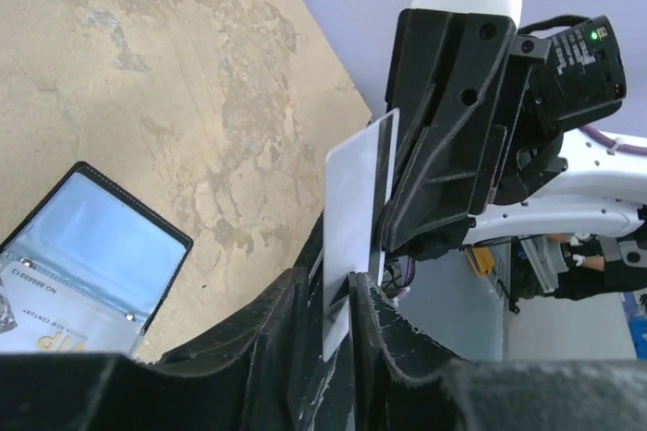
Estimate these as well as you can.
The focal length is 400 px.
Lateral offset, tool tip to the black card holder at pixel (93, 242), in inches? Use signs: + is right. -6.6
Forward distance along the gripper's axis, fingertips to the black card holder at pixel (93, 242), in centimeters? 8.5
